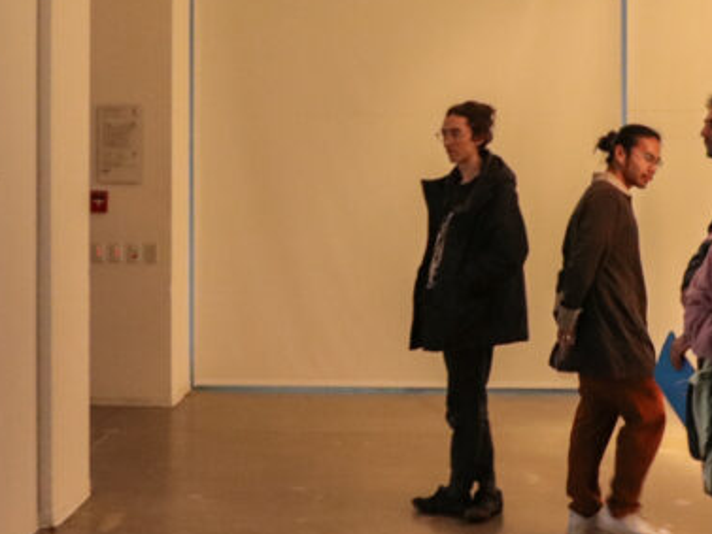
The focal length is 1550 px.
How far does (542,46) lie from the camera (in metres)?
9.88

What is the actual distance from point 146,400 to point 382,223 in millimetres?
1915

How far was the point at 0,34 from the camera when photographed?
541 centimetres

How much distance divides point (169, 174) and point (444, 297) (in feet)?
10.5

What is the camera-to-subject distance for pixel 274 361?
995 cm

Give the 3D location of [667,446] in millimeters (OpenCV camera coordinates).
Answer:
(1651, 949, 8360)

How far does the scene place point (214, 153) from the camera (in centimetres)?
993

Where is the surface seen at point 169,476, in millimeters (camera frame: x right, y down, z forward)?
(-868, 969, 7201)

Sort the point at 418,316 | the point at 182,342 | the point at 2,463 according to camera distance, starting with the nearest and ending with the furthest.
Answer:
the point at 2,463 → the point at 418,316 → the point at 182,342

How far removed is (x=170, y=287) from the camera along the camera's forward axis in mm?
9126

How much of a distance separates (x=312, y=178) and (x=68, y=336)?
389cm

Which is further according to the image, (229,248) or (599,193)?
(229,248)

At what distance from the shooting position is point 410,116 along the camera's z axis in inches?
390

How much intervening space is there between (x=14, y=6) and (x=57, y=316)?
1228mm

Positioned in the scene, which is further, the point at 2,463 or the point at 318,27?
the point at 318,27

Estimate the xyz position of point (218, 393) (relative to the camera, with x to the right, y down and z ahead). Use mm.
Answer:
(-869, 794, 9768)

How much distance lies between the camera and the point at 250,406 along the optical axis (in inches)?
365

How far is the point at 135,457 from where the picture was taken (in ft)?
25.0

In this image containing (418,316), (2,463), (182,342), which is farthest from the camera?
(182,342)

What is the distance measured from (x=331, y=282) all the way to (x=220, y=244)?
2.48ft

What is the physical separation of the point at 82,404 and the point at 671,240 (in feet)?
15.5

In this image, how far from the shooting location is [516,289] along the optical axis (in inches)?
249
